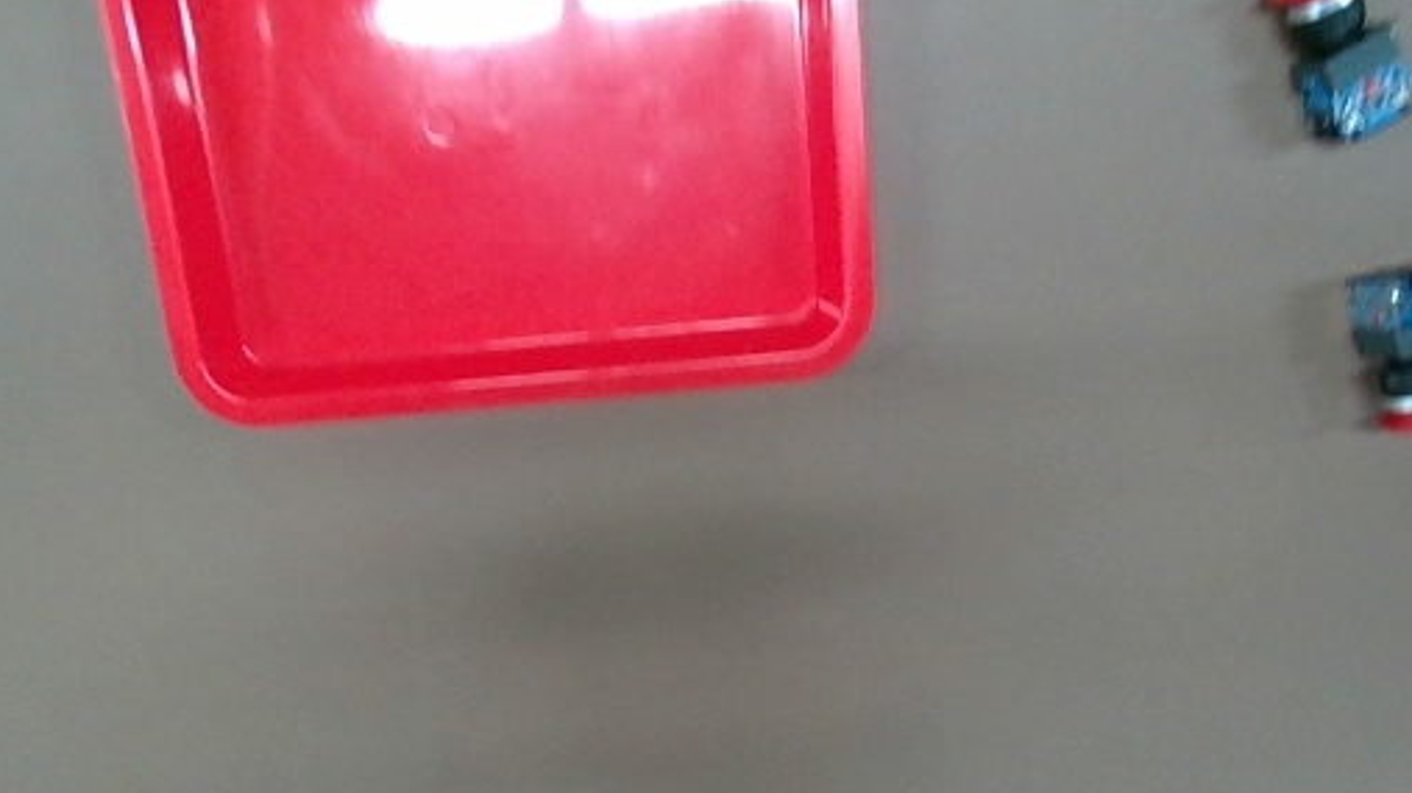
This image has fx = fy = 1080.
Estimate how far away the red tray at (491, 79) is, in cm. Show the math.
Actual size ≈ 32.9 cm
Edge pixels: (129, 133), (858, 63)
Size in the image = √((858 - 129)² + (133 - 63)²) = 732 px
Distance = focal length × actual size / size in the image = 1080 × 32.9 / 732 = 48.5 cm
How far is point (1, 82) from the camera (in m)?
0.505
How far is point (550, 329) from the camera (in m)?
0.531
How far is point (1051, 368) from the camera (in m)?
0.536
